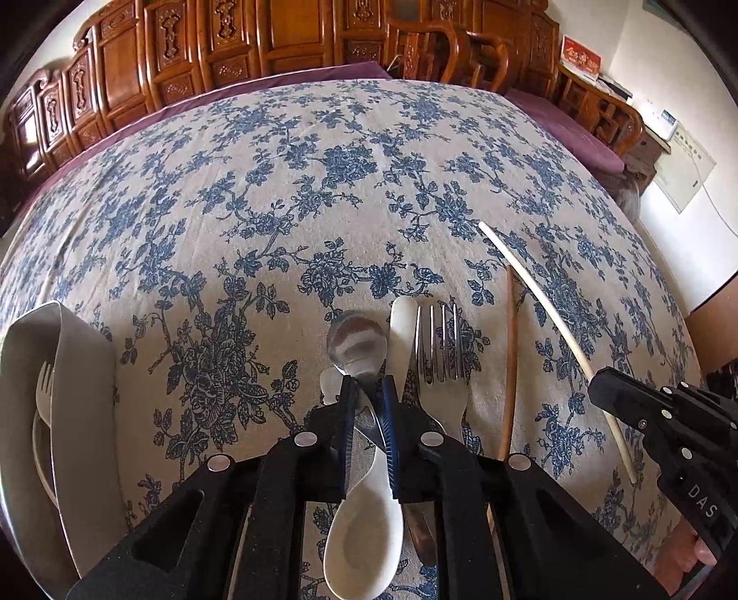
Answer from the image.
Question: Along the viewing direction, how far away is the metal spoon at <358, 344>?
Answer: 140 mm

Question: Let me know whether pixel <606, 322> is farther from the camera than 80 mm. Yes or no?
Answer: Yes

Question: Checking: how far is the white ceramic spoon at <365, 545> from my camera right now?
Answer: 94 mm

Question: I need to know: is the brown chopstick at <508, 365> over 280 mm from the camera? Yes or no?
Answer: No

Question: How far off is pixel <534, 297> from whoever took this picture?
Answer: 168 mm

